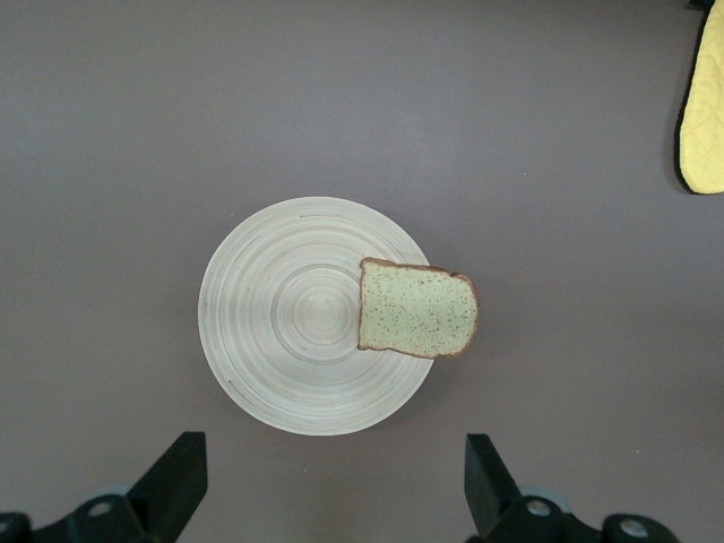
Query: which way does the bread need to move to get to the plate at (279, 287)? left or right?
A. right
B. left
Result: B
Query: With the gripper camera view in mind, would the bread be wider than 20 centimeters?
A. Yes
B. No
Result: B
